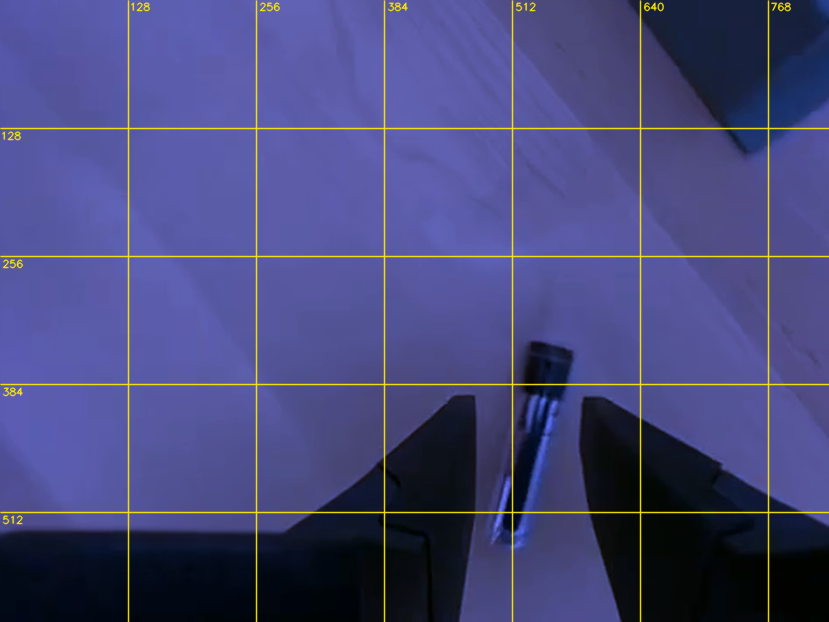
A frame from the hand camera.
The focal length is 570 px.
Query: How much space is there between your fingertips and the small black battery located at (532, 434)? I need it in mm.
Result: 12 mm
